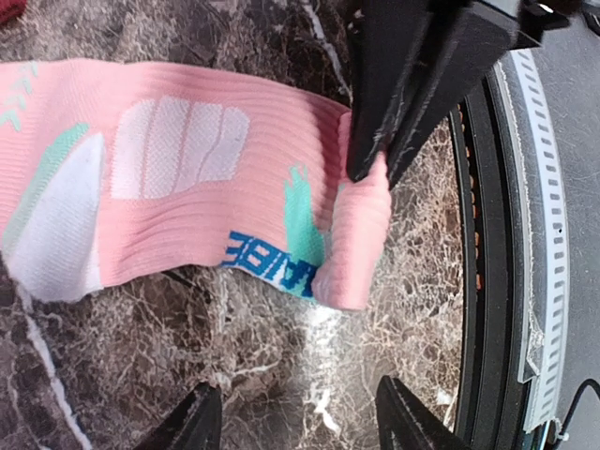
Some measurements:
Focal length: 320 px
1. Is the gripper lined up with the sock at x=142, y=168 to within 2 in?
nope
2. distance from camera to the sock at x=142, y=168?
4 in
